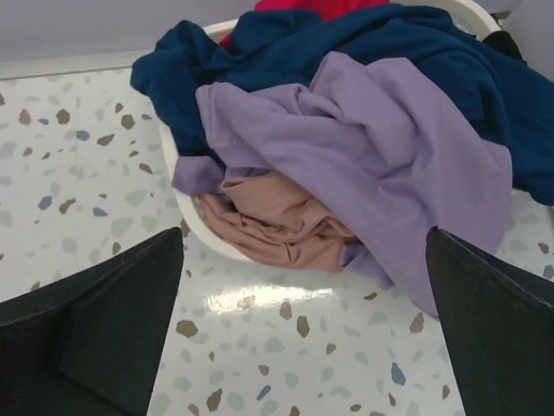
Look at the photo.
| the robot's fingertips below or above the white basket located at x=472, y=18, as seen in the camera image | Below. |
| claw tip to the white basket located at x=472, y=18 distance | 16.1 inches. |
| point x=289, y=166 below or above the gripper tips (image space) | Above. |
